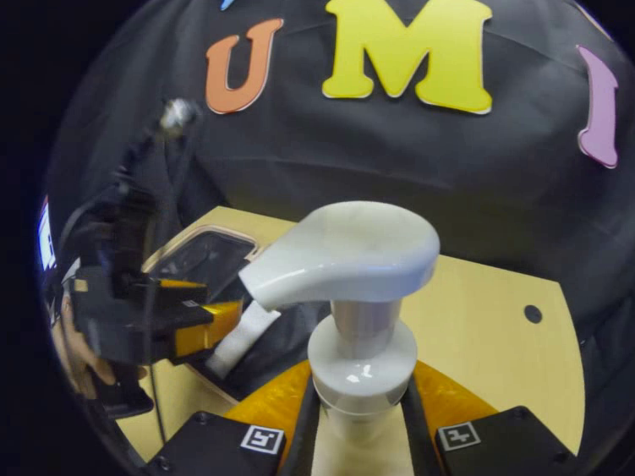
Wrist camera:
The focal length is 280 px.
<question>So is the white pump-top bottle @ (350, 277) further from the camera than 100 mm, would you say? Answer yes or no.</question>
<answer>No</answer>
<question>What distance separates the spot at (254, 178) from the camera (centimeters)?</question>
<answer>77.0 cm or so.</answer>
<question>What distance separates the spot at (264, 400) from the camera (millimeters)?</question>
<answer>I'd estimate 95 mm.</answer>
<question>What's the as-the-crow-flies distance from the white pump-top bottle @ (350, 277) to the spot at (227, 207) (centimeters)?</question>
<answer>approx 92.0 cm</answer>
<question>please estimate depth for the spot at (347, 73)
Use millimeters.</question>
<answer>Estimated at 467 mm.</answer>
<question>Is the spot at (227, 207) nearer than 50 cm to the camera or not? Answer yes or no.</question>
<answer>No</answer>
